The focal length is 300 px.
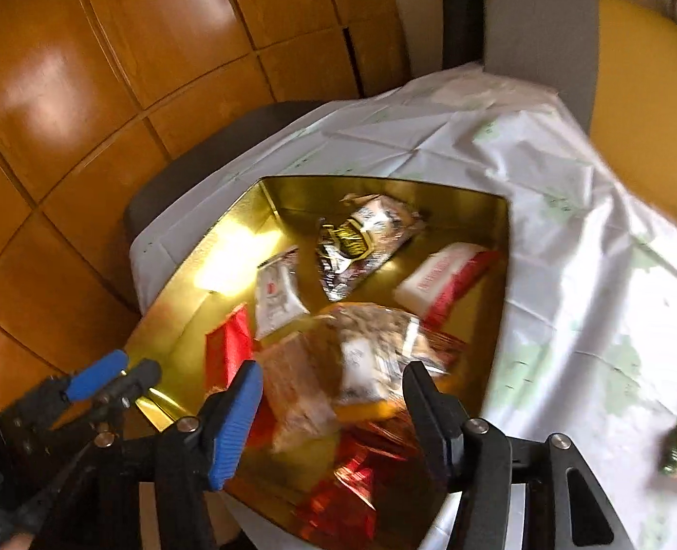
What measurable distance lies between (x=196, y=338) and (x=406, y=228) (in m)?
0.232

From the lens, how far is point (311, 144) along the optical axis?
47.3cm

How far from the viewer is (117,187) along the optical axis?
0.619 metres

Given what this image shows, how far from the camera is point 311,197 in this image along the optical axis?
1.074 ft

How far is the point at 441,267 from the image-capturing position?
0.732ft

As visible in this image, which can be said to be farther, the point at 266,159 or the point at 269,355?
the point at 266,159

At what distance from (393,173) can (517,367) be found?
0.269 m

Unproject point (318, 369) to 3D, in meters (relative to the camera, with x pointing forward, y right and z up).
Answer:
(0.188, -0.013, -0.062)

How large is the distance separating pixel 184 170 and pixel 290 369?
0.595 metres

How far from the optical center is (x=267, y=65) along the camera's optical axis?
29.71 inches

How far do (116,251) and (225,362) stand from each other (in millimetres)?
747

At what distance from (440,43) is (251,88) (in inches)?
33.41

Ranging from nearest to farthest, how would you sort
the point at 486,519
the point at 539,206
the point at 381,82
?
the point at 486,519
the point at 539,206
the point at 381,82

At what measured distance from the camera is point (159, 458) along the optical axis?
0.185 feet

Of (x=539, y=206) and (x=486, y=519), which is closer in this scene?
(x=486, y=519)

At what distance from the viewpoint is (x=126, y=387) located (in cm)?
13.2

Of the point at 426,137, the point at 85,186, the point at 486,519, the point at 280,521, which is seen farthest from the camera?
the point at 85,186

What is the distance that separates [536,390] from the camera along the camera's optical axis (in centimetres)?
16.8

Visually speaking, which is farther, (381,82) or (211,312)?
(381,82)

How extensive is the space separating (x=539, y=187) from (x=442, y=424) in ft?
1.079

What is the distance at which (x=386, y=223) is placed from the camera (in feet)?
0.868

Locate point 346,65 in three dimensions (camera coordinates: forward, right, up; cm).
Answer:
(94.3, 3.6, 80.3)

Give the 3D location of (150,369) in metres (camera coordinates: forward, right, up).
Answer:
(0.154, -0.117, -0.058)
